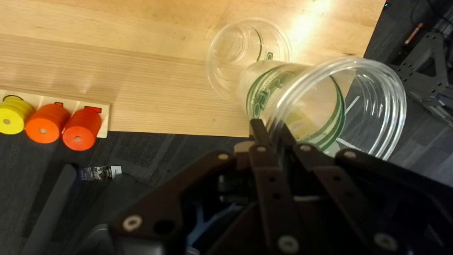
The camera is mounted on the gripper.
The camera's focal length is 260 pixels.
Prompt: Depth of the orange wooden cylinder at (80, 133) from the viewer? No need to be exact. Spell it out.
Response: three hundred twenty-two millimetres

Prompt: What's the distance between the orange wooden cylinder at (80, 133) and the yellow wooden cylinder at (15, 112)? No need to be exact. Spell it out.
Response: seventy-nine millimetres

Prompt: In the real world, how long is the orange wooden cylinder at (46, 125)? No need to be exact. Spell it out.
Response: fifty-four millimetres

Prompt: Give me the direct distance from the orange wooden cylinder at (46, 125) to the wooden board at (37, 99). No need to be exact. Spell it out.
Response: fifty-one millimetres

